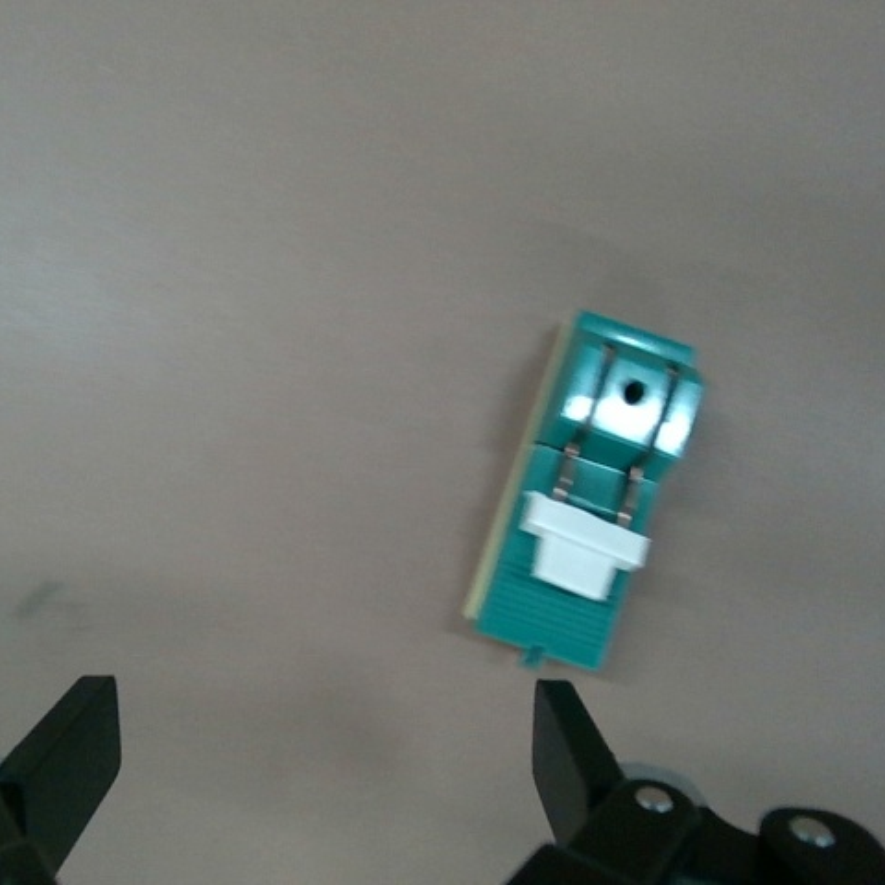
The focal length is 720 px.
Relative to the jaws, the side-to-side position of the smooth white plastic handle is 7.7 cm to the right.
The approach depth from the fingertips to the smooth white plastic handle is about 6.3 cm.
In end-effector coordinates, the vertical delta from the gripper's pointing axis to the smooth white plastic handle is 2.6 cm up.
